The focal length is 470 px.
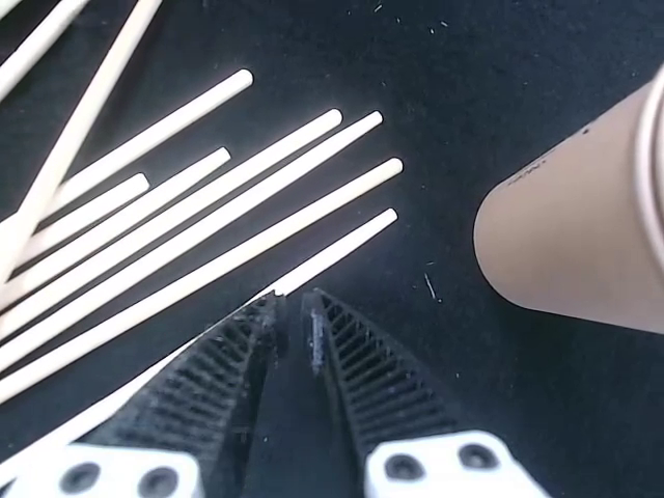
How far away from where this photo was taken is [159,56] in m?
0.15

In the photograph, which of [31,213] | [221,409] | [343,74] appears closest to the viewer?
[221,409]

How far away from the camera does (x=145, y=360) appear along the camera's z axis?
0.14 m

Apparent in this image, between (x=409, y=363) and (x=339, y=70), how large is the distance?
108 millimetres

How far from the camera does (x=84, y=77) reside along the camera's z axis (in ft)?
0.49

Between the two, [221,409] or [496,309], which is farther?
[496,309]

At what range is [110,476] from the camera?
0.07m

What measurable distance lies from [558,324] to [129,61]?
0.17 meters

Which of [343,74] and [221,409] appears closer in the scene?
[221,409]

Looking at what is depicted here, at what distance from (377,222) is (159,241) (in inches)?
2.85

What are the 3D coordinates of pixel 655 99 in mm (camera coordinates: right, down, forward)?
(62, -27, 89)

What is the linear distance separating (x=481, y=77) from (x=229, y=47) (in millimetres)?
93

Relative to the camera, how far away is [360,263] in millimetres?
161

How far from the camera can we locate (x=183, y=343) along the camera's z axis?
0.15 meters

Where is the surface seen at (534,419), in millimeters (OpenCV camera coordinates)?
(74, 63, 168)

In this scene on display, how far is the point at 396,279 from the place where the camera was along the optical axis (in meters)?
0.16

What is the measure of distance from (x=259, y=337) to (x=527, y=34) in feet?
0.51

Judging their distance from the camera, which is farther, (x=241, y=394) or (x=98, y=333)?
(x=98, y=333)

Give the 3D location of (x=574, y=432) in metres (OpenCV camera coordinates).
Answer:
(0.090, 0.069, 0.171)

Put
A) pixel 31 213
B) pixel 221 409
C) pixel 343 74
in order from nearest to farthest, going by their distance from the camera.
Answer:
1. pixel 221 409
2. pixel 31 213
3. pixel 343 74

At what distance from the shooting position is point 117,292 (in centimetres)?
14.5

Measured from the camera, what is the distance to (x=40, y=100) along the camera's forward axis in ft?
0.48

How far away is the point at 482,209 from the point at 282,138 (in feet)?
0.25
